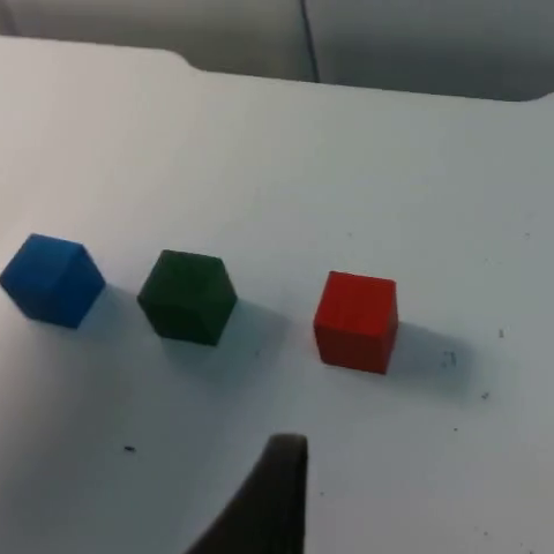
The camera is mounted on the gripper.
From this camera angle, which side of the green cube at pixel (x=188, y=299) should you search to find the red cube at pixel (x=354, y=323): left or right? Right
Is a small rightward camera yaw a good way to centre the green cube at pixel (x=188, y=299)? No
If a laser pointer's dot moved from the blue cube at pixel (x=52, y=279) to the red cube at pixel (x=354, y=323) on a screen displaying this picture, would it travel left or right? Right
